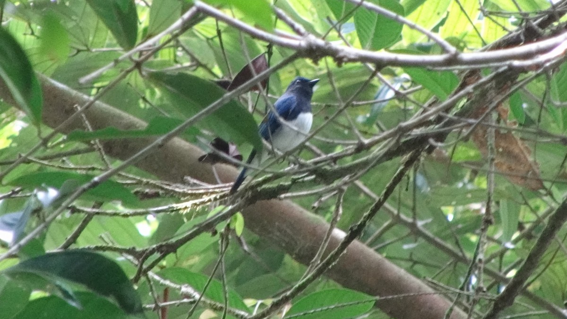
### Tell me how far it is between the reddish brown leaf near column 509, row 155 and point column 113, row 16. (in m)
0.461

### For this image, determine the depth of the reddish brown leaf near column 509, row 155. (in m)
0.994

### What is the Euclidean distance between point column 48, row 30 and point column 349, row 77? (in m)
0.514

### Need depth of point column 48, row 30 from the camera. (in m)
0.636

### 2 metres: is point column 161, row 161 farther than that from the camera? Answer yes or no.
no

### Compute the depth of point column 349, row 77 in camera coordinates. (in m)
1.090

